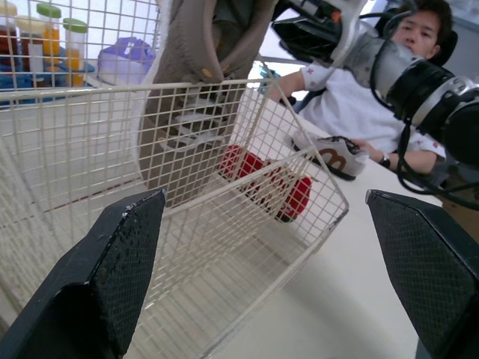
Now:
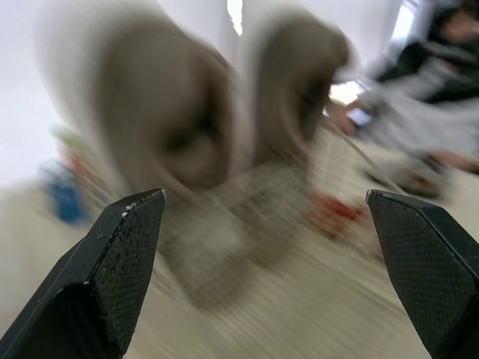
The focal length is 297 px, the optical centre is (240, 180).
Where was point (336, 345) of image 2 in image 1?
[227, 293]
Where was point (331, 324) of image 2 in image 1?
[227, 274]
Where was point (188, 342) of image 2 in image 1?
hidden
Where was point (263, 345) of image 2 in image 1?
[151, 285]
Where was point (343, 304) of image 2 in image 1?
[243, 257]
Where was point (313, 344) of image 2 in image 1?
[205, 290]
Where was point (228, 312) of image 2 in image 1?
hidden
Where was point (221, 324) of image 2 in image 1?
hidden
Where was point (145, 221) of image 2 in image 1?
on the gripper
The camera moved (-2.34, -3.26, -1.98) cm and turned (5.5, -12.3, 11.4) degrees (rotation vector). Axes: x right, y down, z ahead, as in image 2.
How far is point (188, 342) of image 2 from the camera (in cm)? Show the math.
In image 1: hidden, so can't triangulate
Estimated depth ≈ 29.9 cm
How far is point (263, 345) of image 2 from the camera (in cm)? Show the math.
In image 1: (151, 285)
Lens distortion: small
With the camera's turn undone = (151, 285) rotated by (-5.5, 12.3, -11.4) degrees = (240, 324)
Disparity in x = 240 - 263 = -23 px
Pixels from centre = 240 - 240 = 0 px
Depth = (focal length · move right - pixels from centre · move ahead) / disparity = (297 · (-2.34) - 0 · (-1.98)) / (-23) = (-694.98 - 0) / (-23) = -694.98 / (-23) = 30.2 cm
